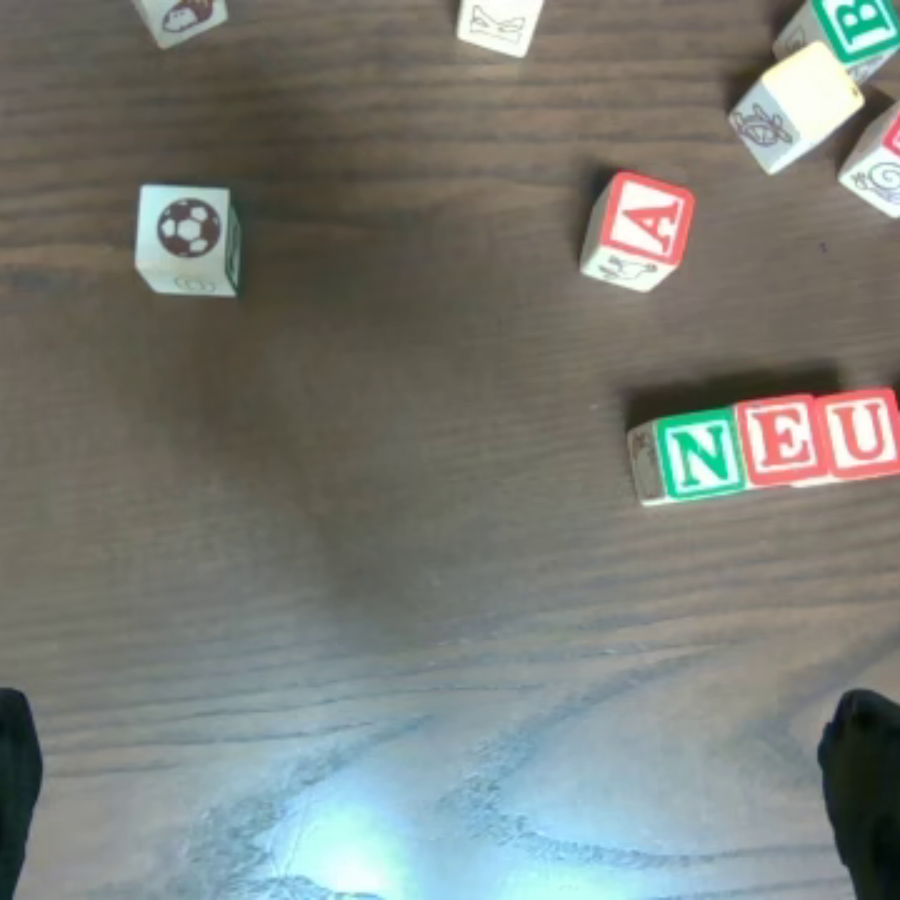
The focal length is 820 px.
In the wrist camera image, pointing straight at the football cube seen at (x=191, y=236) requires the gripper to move up.
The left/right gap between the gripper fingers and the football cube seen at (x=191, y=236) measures 7.8 cm left.
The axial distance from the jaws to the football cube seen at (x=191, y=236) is 20.7 cm.
